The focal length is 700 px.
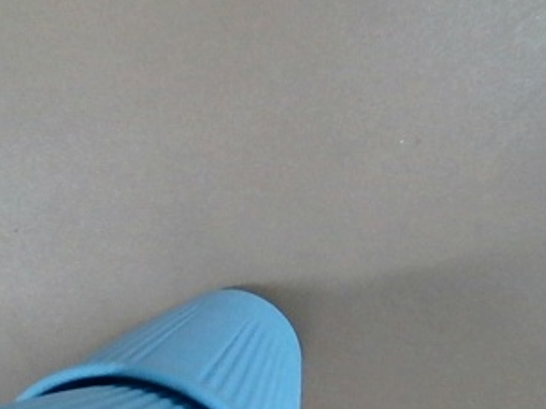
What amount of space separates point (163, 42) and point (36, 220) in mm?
86

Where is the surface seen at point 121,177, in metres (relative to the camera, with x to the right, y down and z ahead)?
(-0.059, -0.010, 0.276)

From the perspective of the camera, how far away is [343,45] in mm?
265

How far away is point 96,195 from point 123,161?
1.7 cm

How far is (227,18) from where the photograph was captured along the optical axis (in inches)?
10.60

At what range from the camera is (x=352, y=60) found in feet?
0.869

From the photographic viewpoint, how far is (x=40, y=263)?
28.2 cm

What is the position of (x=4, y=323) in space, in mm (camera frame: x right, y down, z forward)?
(-110, 49, 284)

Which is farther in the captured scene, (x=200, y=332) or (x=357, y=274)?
(x=357, y=274)

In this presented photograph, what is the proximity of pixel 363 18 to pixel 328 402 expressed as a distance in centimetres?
14.7

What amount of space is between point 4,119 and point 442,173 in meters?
0.171

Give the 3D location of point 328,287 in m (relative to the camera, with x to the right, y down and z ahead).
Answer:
(0.022, 0.032, 0.270)

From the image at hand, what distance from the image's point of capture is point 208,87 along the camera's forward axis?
0.271 meters

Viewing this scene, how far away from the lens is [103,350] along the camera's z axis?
0.207m

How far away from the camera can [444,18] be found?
0.856ft

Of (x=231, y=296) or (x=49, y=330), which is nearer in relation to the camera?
(x=231, y=296)

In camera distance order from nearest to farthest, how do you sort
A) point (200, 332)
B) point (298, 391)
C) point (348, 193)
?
point (200, 332)
point (298, 391)
point (348, 193)

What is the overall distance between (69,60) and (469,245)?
16.9cm

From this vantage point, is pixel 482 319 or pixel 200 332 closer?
pixel 200 332

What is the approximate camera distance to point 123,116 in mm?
275

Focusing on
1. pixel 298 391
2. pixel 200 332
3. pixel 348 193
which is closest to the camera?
pixel 200 332

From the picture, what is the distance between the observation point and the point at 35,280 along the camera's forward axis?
0.925 ft

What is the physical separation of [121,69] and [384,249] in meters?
0.122
